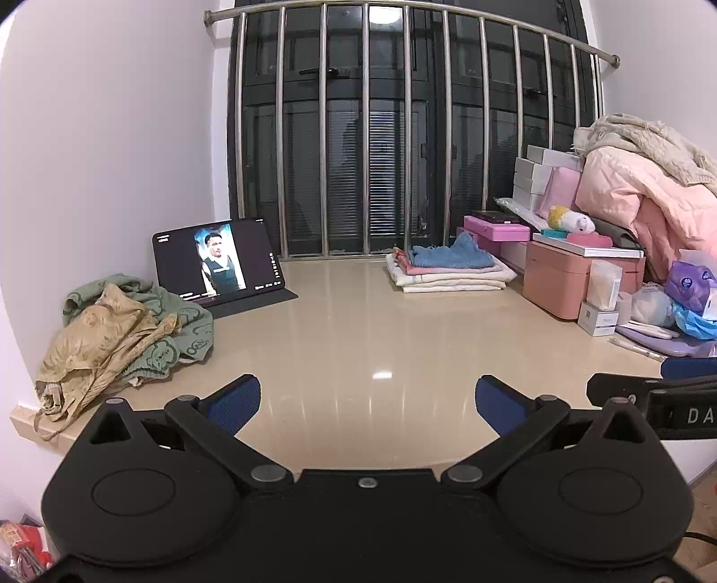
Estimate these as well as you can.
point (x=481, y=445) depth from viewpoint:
309 mm
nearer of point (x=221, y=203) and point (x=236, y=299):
point (x=236, y=299)
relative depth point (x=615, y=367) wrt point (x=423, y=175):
-624 mm
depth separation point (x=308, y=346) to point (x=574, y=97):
358 mm
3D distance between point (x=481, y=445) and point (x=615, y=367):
289 mm
